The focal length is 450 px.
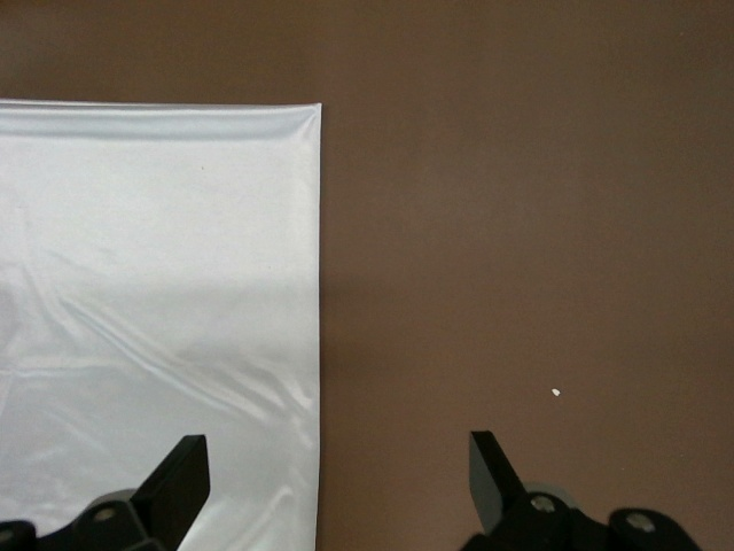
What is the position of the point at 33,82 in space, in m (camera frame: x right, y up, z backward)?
(-0.317, 0.184, -0.415)

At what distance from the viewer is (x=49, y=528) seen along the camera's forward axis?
410 mm

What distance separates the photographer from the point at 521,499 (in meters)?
0.106

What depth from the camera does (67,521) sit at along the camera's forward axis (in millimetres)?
411

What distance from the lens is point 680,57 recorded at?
0.423 m

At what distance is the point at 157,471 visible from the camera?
124 millimetres

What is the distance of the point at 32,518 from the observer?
1.351 ft

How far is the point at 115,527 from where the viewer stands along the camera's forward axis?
0.321ft

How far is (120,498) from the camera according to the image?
0.364 ft

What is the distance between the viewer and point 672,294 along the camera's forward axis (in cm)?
43.7
